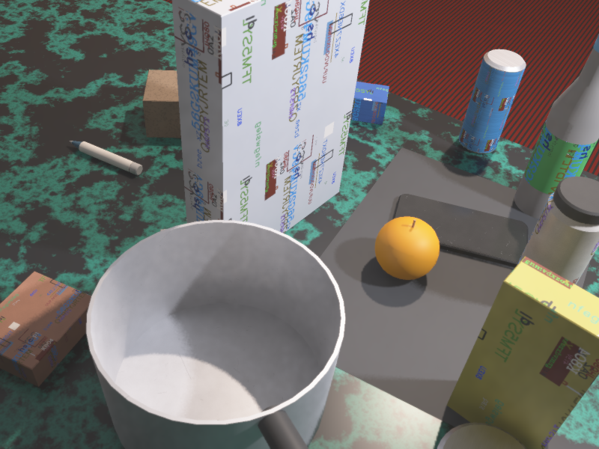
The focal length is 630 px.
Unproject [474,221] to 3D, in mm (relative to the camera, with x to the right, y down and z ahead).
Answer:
(209, -3, 749)

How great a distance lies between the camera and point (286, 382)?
22.66 inches

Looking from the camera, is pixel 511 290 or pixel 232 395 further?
pixel 232 395

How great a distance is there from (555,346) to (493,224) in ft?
1.022

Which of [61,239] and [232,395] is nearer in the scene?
[232,395]

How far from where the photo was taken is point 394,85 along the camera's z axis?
8.188 feet

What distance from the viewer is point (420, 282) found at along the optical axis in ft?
2.240

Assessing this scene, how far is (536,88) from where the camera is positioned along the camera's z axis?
2.564 m

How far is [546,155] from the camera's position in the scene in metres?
0.721

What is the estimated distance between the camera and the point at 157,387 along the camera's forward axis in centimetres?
56.2

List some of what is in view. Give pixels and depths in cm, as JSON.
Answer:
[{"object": "box", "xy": [40, 326], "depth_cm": 57.0}, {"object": "jar", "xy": [567, 229], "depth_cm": 58.0}, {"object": "marker", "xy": [108, 157], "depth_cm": 77.8}, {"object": "can", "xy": [491, 100], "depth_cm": 80.1}]

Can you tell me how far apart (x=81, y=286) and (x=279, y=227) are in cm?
21.9

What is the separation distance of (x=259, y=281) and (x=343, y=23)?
26.0cm

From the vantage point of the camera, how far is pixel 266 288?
611mm

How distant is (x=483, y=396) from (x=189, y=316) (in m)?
0.286

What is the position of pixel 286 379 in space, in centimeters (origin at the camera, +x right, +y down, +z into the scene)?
(-1.2, 14.3, 57.8)

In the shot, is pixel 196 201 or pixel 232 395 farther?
pixel 196 201

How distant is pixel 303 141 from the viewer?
0.649 meters
